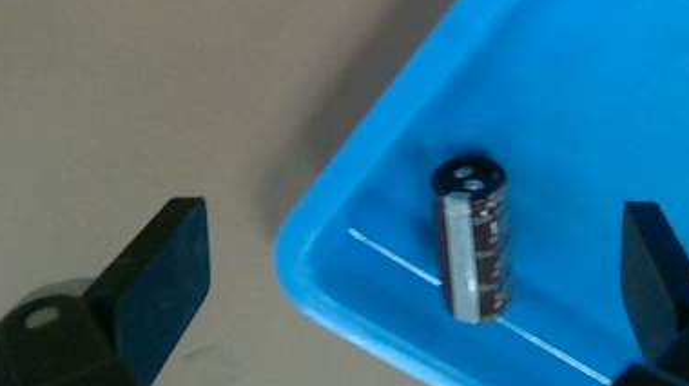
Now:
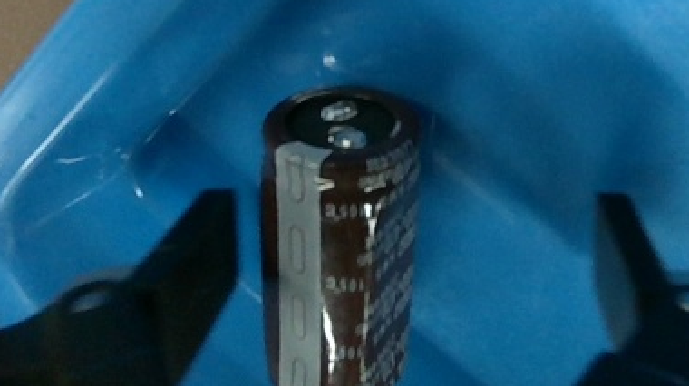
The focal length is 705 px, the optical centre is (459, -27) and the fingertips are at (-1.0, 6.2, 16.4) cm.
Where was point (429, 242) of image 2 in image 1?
[514, 227]
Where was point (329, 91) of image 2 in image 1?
[455, 162]
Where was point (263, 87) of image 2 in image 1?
[418, 164]
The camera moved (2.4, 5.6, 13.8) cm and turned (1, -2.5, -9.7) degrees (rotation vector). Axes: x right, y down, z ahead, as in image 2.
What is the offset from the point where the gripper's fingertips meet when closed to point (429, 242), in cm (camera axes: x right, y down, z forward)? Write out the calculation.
Same point in image 1: (514, 227)
Lens distortion: small
Corrected for the turn = (514, 227) rotated by (-1, 2.5, 9.7) degrees = (500, 250)
Disparity in x = 500 − 429 = 71 px
Pixels from centre = 500 − 459 = 41 px
Depth = (focal length × move right − pixels from centre × move ahead) ÷ disparity = (705 × 2.4 − 41 × 13.8) ÷ 71 = (1692 − 565.8) ÷ 71 = 1126.2 ÷ 71 = 15.9 cm
Right of the camera = (x − centre x) × depth ÷ focal length = (429 − 459) × 15.9 ÷ 705 = -0.7 cm
Down from the camera = (y − centre y) × depth ÷ focal length = (242 − (-27)) × 15.9 ÷ 705 = 6.1 cm
Offset = (right, down, depth) − fingertips = (-0.7, 6.1, 15.9) − (-1.0, 6.2, 16.4) = (0.3, -0.1, -0.5) cm
If I closed now, would that point be between the fingertips? yes
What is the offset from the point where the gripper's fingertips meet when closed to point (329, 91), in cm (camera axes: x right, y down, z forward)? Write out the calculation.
Same point in image 1: (455, 162)
Lens distortion: small
Corrected for the turn = (455, 162) rotated by (-1, 2.5, 9.7) degrees = (453, 174)
Disparity in x = 453 − 329 = 124 px
Pixels from centre = 453 − 459 = -6 px
Depth = (focal length × move right − pixels from centre × move ahead) ÷ disparity = (705 × 2.4 − (-6) × 13.8) ÷ 124 = (1692 − (-82.8)) ÷ 124 = 1774.8 ÷ 124 = 14.3 cm
Right of the camera = (x − centre x) × depth ÷ focal length = (329 − 459) × 14.3 ÷ 705 = -2.6 cm
Down from the camera = (y − centre y) × depth ÷ focal length = (91 − (-27)) × 14.3 ÷ 705 = 2.4 cm
Offset = (right, down, depth) − fingertips = (-2.6, 2.4, 14.3) − (-1.0, 6.2, 16.4) = (-1.6, -3.8, -2.1) cm
If I closed now, would that point be between the fingertips? no
